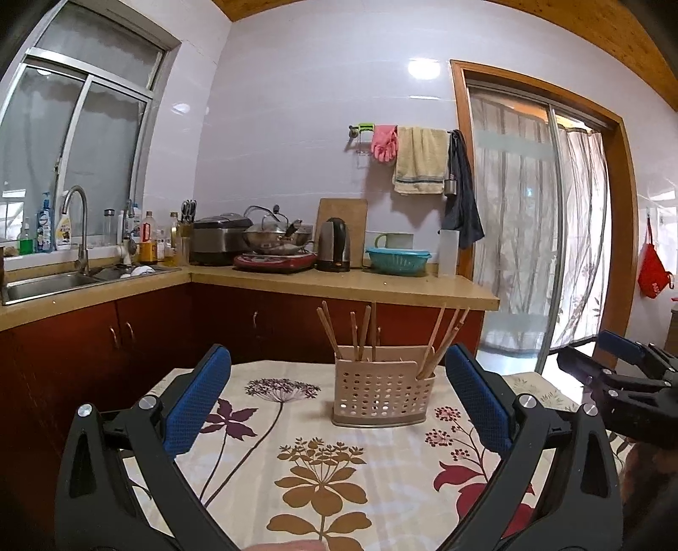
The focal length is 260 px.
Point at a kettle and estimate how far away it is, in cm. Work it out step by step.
Location: (333, 237)
Edges: (318, 243), (349, 245)
Size in pixels = √((349 − 318)² + (245 − 243)²) = 31 px
Actual size ≈ 13.6 cm
Distance from the camera = focal length × actual size / size in pixels = 260 × 13.6 / 31 = 114.1 cm
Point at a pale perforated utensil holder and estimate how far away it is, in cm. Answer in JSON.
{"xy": [382, 393], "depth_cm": 41.1}
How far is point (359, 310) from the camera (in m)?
0.800
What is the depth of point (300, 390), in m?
0.540
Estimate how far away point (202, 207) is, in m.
1.523
